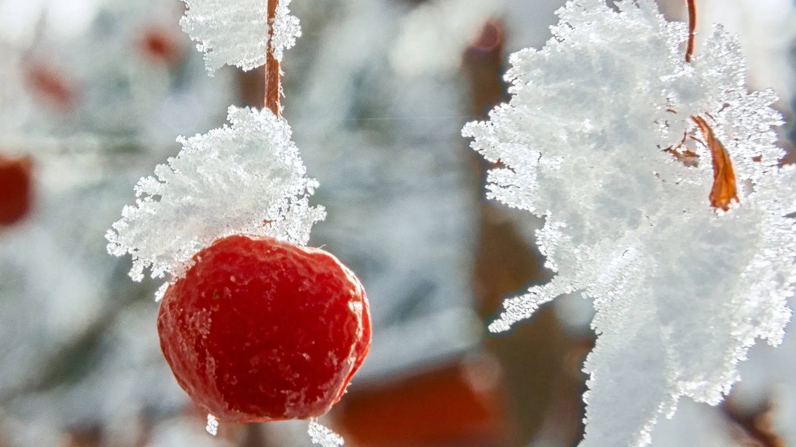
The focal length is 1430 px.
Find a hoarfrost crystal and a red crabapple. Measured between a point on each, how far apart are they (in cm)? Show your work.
Hoarfrost crystal: pixel (219, 195), depth ~ 7.6 cm
Red crabapple: pixel (264, 328), depth ~ 7.6 cm
Difference in the image plane ~ 0.7 cm
Depth difference = 7.6 - 7.6 = 0.0 cm
Straight-line distance = sqrt(difference in the image plane**2 + depth difference**2) = sqrt(0.7**2 + 0.0**2) = 0.7 cm
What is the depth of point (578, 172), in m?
0.07
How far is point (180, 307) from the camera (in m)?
0.08
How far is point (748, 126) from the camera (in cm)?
6.8
